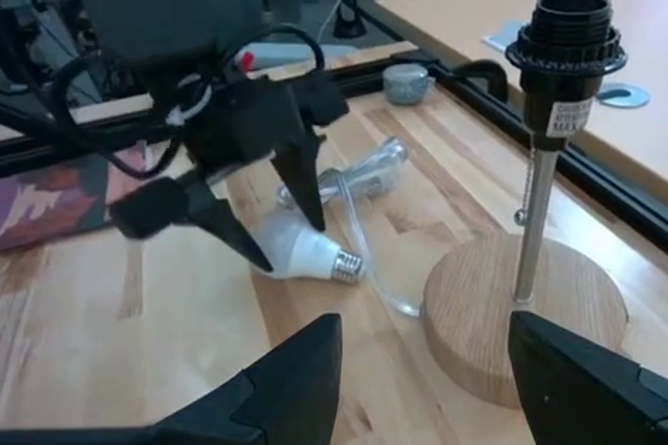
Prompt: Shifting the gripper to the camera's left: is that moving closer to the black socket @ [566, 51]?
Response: no

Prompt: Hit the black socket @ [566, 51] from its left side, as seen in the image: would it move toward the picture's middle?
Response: no

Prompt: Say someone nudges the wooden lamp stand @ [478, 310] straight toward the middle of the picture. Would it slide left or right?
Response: left

